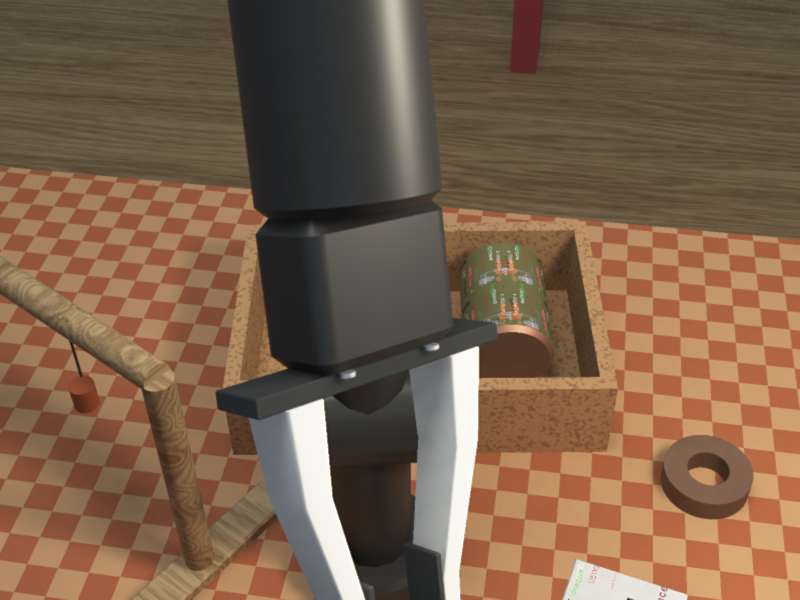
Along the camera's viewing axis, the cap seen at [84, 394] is 75.3 centimeters out.
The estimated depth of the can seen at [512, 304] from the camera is 91.5 centimeters.
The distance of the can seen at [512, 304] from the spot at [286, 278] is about 61.0 centimeters.
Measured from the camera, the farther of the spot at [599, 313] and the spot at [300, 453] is the spot at [599, 313].
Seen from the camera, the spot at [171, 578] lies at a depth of 80.5 centimeters.
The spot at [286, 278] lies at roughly 31.7 centimeters from the camera.
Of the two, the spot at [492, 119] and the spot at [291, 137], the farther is the spot at [492, 119].
